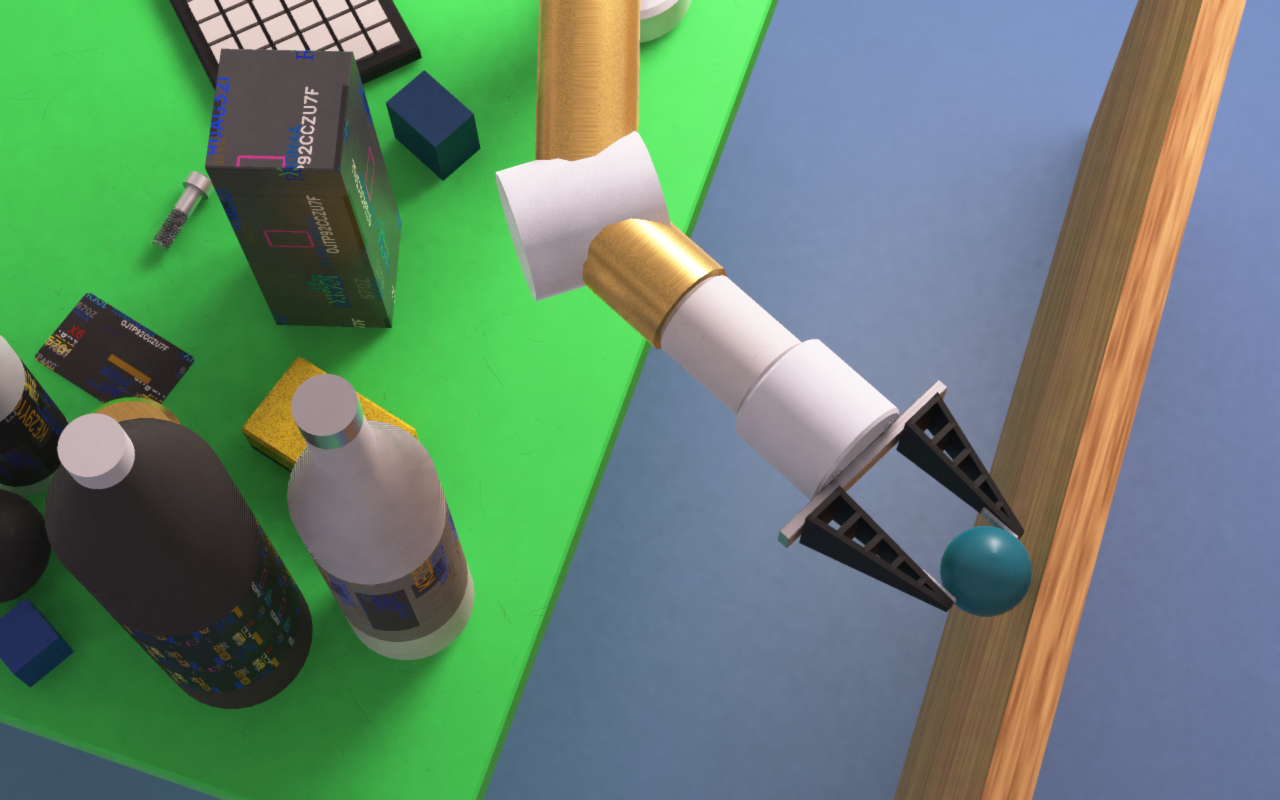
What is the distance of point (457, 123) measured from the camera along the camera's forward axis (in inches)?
49.10

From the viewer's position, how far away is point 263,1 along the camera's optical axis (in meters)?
1.316

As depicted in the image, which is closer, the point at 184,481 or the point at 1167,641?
the point at 184,481

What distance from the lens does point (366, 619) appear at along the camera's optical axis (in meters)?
1.091

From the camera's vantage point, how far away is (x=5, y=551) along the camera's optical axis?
1131mm

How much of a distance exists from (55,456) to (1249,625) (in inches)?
43.58

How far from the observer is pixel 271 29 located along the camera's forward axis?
1307mm

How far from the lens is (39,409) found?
1.146 metres

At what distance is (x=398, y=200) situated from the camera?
1.277m

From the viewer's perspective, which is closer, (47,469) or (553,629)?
(47,469)

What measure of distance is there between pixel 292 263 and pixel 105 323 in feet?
0.523

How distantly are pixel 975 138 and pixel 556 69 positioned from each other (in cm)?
113.0

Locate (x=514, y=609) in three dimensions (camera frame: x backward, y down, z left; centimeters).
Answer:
(-117.4, 12.3, 7.3)

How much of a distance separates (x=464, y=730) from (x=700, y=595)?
0.705m

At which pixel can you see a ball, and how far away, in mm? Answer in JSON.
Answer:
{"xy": [986, 571], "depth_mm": 862}

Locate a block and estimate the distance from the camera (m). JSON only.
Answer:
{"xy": [30, 643], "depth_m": 1.139}

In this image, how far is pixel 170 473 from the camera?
92.3cm

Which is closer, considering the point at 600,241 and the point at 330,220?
the point at 600,241

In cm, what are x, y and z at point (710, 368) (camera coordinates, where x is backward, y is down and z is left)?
(-90.9, -1.4, -3.2)
